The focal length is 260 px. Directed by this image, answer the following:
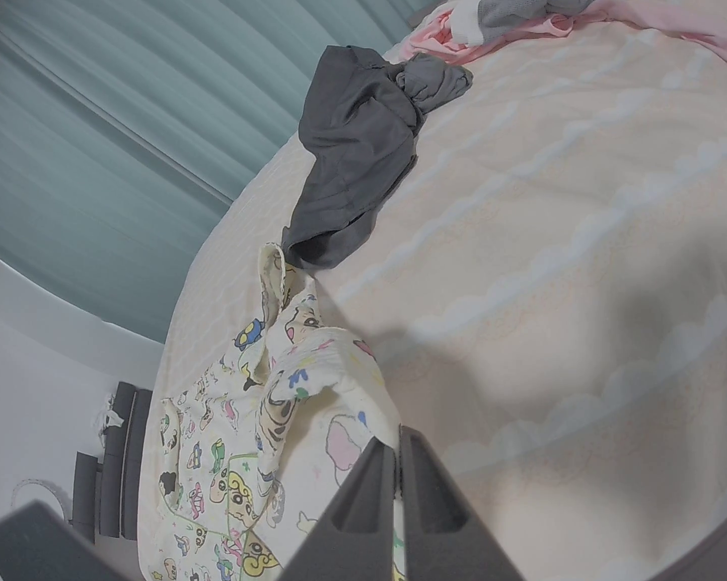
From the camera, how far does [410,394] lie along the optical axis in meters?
0.147

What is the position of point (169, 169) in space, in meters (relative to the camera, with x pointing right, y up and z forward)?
(-1.077, 0.659, 1.189)

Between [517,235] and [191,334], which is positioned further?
[191,334]

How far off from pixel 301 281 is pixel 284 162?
66.3 centimetres

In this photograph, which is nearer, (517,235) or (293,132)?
(517,235)

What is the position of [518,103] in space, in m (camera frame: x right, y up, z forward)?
(0.145, 0.184, 0.192)

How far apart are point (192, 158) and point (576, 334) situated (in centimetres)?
166.2

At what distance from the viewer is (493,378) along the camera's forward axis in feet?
0.389

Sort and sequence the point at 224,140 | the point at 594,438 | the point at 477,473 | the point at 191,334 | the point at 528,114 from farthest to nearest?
the point at 224,140
the point at 191,334
the point at 528,114
the point at 477,473
the point at 594,438

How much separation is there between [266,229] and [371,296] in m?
0.387

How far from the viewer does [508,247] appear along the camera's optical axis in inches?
5.64

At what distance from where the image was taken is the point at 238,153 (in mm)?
1236

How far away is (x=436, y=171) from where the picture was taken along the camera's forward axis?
0.751 ft

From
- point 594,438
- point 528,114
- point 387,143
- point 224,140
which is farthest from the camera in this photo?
point 224,140

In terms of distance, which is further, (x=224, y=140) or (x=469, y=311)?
(x=224, y=140)

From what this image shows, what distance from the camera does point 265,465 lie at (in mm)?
158

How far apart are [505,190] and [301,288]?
0.209m

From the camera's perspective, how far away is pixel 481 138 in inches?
8.13

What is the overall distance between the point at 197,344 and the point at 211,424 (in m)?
0.325

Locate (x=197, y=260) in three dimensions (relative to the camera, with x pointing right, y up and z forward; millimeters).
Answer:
(-835, 152, 1199)

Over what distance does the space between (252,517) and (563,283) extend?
0.914 feet

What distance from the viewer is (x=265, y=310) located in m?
0.244

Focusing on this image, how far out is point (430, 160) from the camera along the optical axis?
24.6 centimetres
